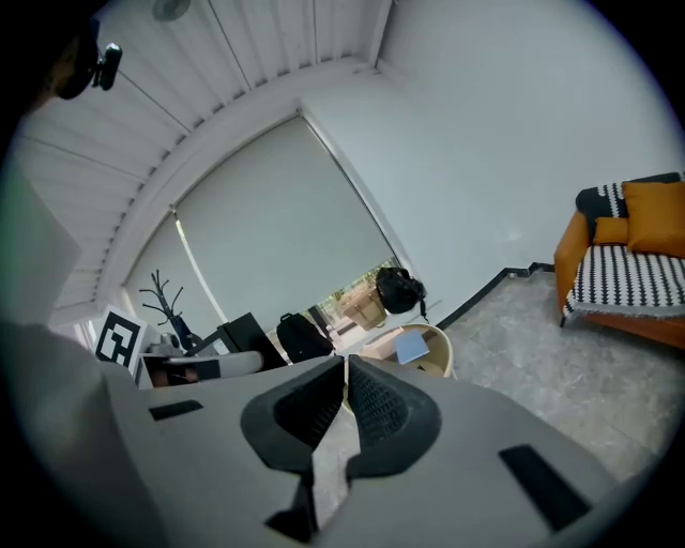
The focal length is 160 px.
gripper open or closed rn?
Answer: The fingers look closed or nearly closed, with their tips together.
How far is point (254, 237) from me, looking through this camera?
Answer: Looks like 142 cm.
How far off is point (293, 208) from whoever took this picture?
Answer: About 142 cm from the camera.
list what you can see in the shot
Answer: A couch with cushions and a patterned throw, a round bin with something light blue in it, black and tan bags, a black-and-white marker, a dark branched stand, window blinds and the gripper.
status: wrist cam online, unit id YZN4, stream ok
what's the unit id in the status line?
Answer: YZN4
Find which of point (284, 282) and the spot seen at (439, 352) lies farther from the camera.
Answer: Point (284, 282) is farther.
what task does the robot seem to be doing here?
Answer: It's not clear, but it may be picking up or dropping something at the round bin ahead of the gripper.
